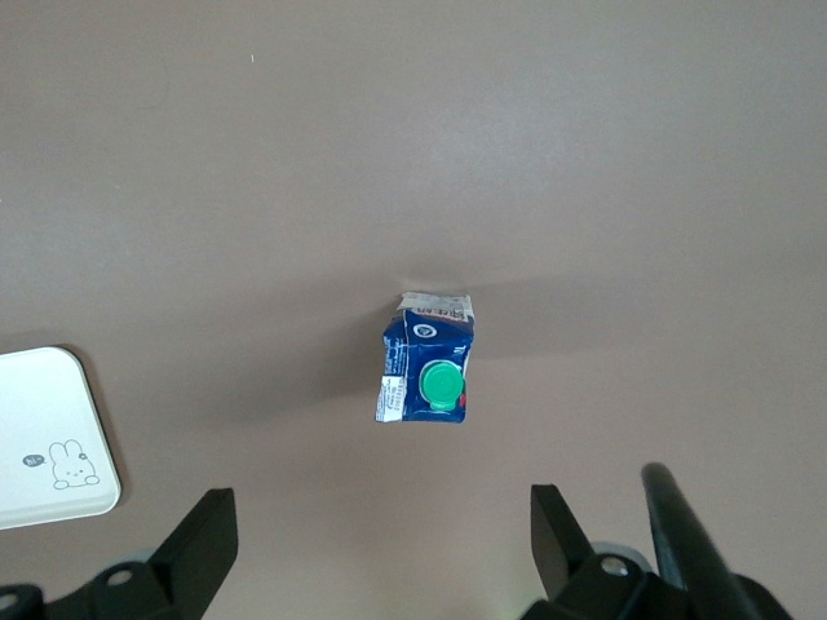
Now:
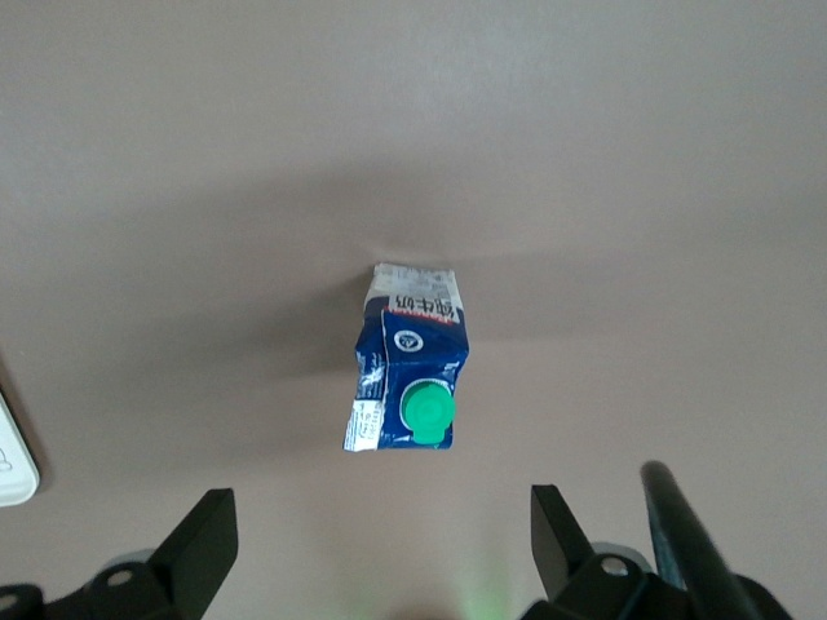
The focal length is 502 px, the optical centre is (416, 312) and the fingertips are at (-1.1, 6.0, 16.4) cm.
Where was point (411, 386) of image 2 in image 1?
[427, 365]
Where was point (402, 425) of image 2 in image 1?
[421, 397]
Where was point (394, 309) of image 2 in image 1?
[415, 312]
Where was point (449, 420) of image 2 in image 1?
[458, 391]
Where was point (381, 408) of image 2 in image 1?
[404, 383]
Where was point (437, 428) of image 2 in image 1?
[449, 398]
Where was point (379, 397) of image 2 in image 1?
[402, 373]
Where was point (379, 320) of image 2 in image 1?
[401, 318]
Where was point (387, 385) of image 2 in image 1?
[408, 363]
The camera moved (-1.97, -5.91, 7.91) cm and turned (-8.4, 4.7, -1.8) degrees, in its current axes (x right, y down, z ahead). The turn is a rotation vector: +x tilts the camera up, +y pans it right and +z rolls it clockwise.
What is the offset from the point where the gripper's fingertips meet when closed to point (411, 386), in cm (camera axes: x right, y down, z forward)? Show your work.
Match in image 1: (427, 365)
Lens distortion: small
Without the rotation = (427, 365) rotated by (8.4, -4.7, 1.8) degrees = (385, 291)
Parallax in y = 291 - 386 = -95 px
Pixels from centre = 291 - 312 = -21 px
Depth = (focal length * move down - pixels from centre * move ahead) / parallax = (502 * (-5.91) - (-21) * 7.91) / (-95) = (-2966.82 - (-166.11)) / (-95) = -2800.71 / (-95) = 29.5 cm
Right of the camera = (x - centre x) * depth / focal length = (411 - 416) * 29.5 / 502 = -0.3 cm
Down from the camera = (y - centre y) * depth / focal length = (386 - 312) * 29.5 / 502 = 4.3 cm
Offset = (right, down, depth) - fingertips = (-0.3, 4.3, 29.5) - (-1.1, 6.0, 16.4) = (0.8, -1.7, 13.1) cm
Between the fingers? no
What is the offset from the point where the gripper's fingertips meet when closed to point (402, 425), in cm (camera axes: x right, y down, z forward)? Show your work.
Match in image 1: (421, 397)
Lens distortion: small
Without the rotation = (421, 397) rotated by (8.4, -4.7, 1.8) degrees = (378, 322)
Parallax in y = 322 - 425 = -103 px
Pixels from centre = 322 - 312 = 10 px
Depth = (focal length * move down - pixels from centre * move ahead) / parallax = (502 * (-5.91) - 10 * 7.91) / (-103) = (-2966.82 - 79.1) / (-103) = -3045.92 / (-103) = 29.6 cm
Right of the camera = (x - centre x) * depth / focal length = (402 - 416) * 29.6 / 502 = -0.8 cm
Down from the camera = (y - centre y) * depth / focal length = (425 - 312) * 29.6 / 502 = 6.7 cm
Offset = (right, down, depth) - fingertips = (-0.8, 6.7, 29.6) - (-1.1, 6.0, 16.4) = (0.3, 0.7, 13.2) cm
Between the fingers? no
